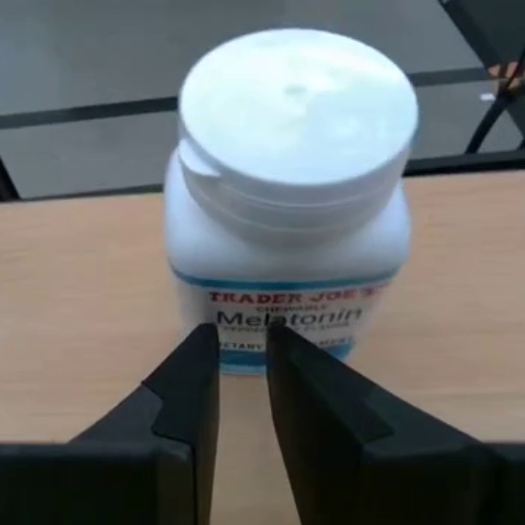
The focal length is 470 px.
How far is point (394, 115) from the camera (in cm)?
7.4
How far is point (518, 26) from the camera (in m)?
1.637
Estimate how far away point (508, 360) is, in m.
0.135
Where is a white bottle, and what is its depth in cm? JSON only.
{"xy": [288, 220], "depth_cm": 7.5}
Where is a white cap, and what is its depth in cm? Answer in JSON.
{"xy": [298, 101], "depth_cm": 7.5}
